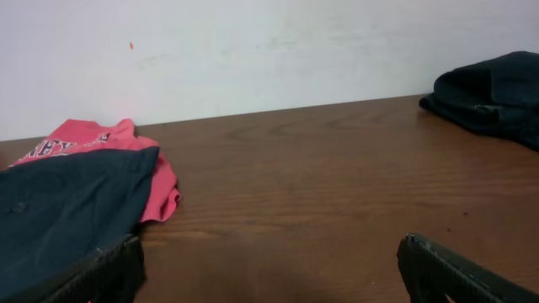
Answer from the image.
Relative to the gripper, how far over to the left or right is the navy garment at column 73, row 196?
=> Left by 245 millimeters
Tell me how much farther the gripper must advance to line up with the navy garment at column 73, row 196.
=> 205 millimeters
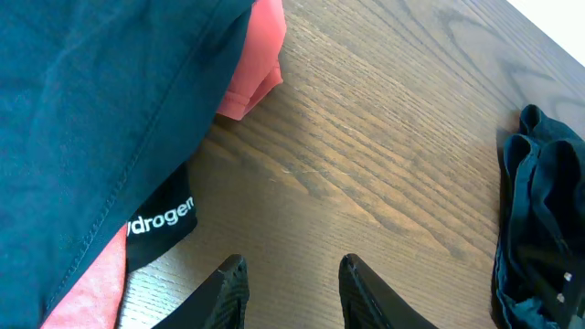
Relative to the gripper, how far over to the left or right is the navy cloth at column 119, row 67?
=> Left by 94 millimeters
Tell me how much farther the gripper must advance to line up with the navy cloth at column 119, row 67.
=> 94 millimeters
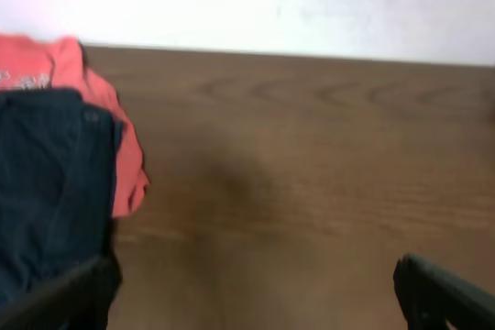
Relative to the gripper, how far over to the left or right is the navy cloth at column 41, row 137?
=> Left by 247 millimeters
Tell me how much farther the gripper must advance to line up with the navy cloth.
=> 246 millimeters
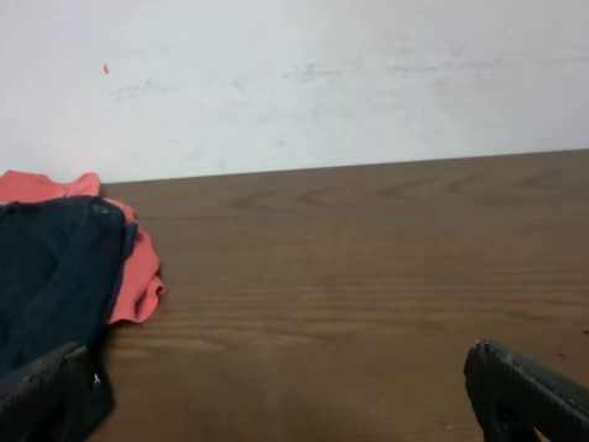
Relative to the gripper, how far over to the left or right is the black garment at column 3, row 274?
=> Left by 226 millimeters
Tell me how much farther the gripper must advance to line up with the black garment at column 3, row 274.
=> 199 millimeters
